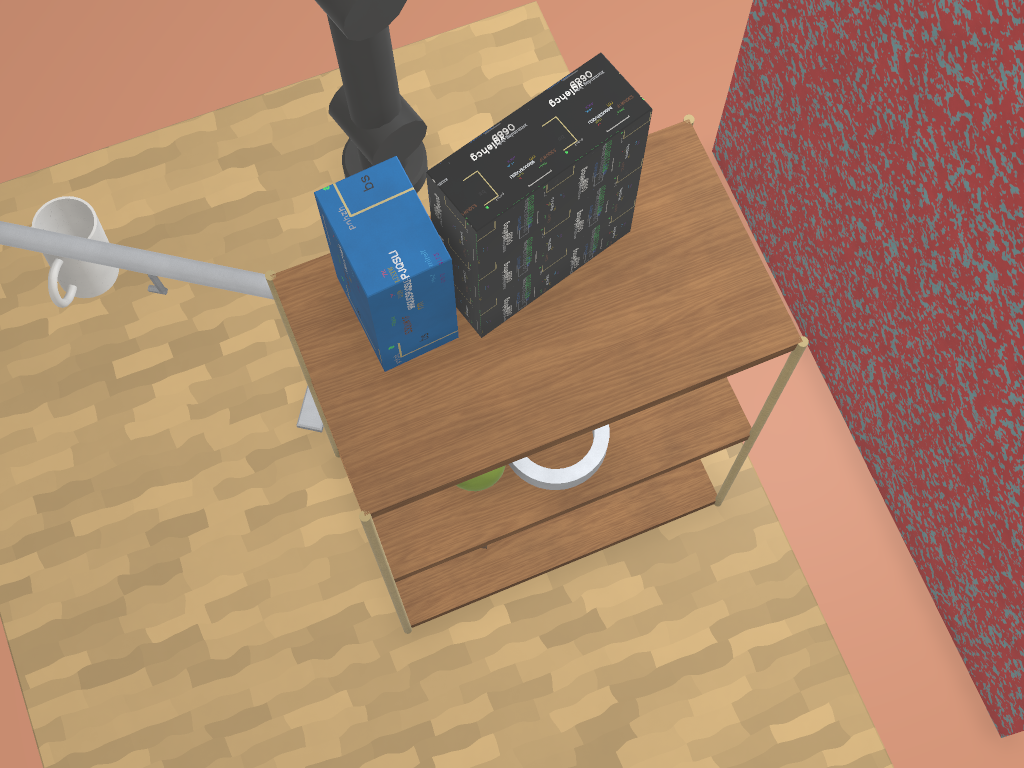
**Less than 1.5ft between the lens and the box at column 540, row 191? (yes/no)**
no

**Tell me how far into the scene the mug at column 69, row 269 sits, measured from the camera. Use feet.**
Approximately 5.3ft.

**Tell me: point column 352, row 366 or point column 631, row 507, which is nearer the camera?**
I'd say point column 352, row 366.

